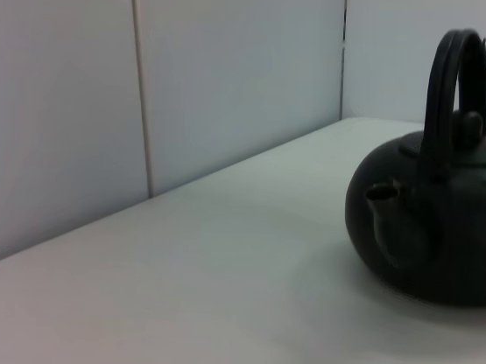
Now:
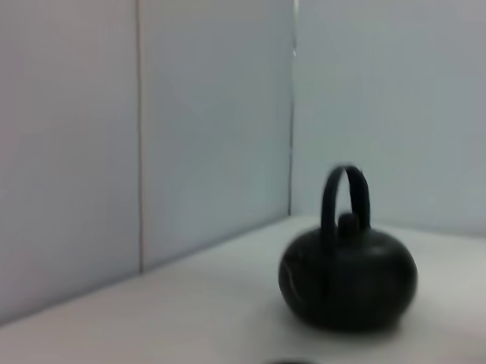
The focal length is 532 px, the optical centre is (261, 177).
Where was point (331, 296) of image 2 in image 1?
[442, 251]
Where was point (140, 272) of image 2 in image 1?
[149, 197]
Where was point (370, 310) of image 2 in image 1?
out of view
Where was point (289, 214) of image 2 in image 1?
[340, 117]
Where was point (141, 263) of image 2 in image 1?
[150, 186]
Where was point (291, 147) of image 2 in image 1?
[344, 28]
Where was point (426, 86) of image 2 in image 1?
out of view
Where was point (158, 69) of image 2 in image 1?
out of view
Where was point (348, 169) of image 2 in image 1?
[467, 37]
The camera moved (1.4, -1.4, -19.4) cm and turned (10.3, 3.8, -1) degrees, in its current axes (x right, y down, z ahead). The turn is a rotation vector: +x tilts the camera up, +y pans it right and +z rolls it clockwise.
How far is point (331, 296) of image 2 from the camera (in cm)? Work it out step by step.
Match in image 1: (442, 251)
Lens distortion: small
With the camera's turn undone = (442, 251) rotated by (-10.3, -3.8, 1) degrees = (408, 352)
Parallax in x = 408 - 331 = 77 px
Pixels from centre = 408 - 261 = 147 px
Depth = (focal length * move right - pixels from centre * move ahead) / parallax = (532 * 1.4 - 147 * (-19.4)) / 77 = (744.8 - (-2851.8)) / 77 = 3596.6 / 77 = 46.7 cm
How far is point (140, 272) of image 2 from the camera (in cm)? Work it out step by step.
Match in image 1: (149, 197)
Lens distortion: small
With the camera's turn undone = (149, 197) rotated by (-10.3, -3.8, 1) degrees = (107, 293)
Parallax in x = 107 - 140 = -33 px
Pixels from centre = 107 - 261 = -154 px
Depth = (focal length * move right - pixels from centre * move ahead) / parallax = (532 * 1.4 - (-154) * (-19.4)) / (-33) = (744.8 - 2987.6) / (-33) = -2242.8 / (-33) = 68.0 cm
